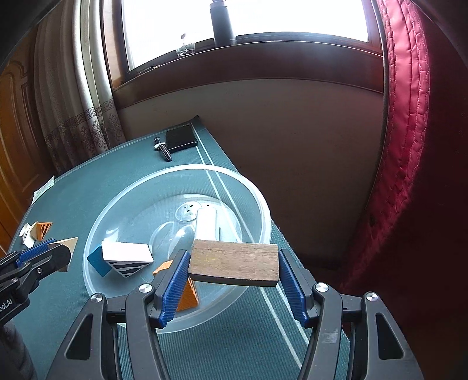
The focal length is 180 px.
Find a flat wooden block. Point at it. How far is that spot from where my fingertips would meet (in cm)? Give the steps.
Where the fingertips would meet: pixel (237, 255), depth ~ 12.9 cm
Flat wooden block: pixel (234, 262), depth ~ 11.1 cm
Forward = object depth - fingertip depth = 11.1 - 12.9 = -1.8 cm
Right of the fingertips ~ -0.2 cm
Down from the fingertips ~ -0.1 cm
Total distance = sqrt(forward**2 + right**2 + down**2) = sqrt((-1.8)**2 + (-0.2)**2 + (-0.1)**2) = 1.8 cm
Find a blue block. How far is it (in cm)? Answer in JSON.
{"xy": [96, 259], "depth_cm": 15.1}
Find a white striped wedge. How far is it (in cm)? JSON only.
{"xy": [129, 259], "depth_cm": 15.9}
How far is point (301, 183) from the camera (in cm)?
57.4
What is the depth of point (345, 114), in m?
0.374
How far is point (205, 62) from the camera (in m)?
0.409
